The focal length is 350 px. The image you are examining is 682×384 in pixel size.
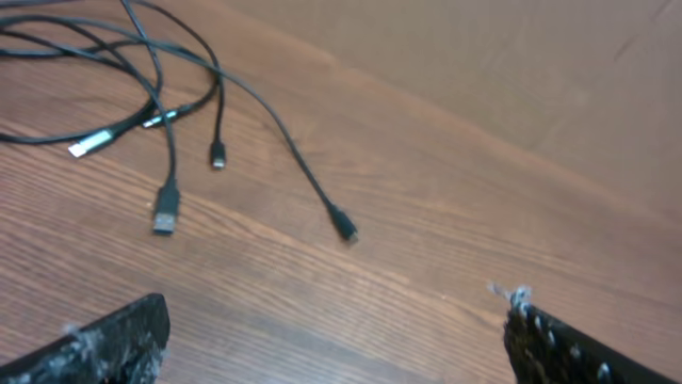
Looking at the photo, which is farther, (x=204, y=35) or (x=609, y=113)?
(x=609, y=113)

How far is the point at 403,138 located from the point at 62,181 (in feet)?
1.134

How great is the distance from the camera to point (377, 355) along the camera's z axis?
224mm

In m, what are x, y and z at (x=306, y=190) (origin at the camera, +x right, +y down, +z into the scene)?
(-0.032, -0.003, 0.308)

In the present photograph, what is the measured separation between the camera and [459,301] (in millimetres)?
284

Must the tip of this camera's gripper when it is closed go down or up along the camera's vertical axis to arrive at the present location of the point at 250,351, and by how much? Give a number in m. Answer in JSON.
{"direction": "down", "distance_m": 0.057}

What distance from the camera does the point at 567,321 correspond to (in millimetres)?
316

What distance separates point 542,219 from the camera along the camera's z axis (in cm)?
43.0

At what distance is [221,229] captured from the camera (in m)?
0.246

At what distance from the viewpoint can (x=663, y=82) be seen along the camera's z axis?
498mm

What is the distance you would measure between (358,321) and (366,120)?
272mm

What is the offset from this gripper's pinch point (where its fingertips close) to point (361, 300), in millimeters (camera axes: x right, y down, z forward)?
(15, 43, 154)

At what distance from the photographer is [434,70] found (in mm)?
542

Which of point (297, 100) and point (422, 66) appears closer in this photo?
point (297, 100)

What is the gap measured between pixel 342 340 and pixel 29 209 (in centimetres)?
20.7

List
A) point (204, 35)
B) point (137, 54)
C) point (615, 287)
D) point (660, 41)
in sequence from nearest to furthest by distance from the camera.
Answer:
point (137, 54) < point (615, 287) < point (204, 35) < point (660, 41)

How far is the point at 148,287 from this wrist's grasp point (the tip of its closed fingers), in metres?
0.155

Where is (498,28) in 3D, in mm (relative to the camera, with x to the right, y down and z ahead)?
(223, -236, 491)

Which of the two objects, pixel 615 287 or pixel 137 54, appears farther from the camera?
pixel 615 287

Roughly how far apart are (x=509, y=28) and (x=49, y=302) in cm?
57.8

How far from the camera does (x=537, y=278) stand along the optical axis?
0.343m

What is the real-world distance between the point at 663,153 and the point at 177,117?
0.716 meters

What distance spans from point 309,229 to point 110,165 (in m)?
0.153

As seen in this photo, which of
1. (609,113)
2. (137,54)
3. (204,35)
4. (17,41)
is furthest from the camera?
(609,113)

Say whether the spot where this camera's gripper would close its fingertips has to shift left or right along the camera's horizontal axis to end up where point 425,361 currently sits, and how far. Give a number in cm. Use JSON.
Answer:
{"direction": "right", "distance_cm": 5.8}

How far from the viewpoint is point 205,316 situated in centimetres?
20.1

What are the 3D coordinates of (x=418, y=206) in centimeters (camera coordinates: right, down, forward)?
(7.7, 1.3, 35.3)
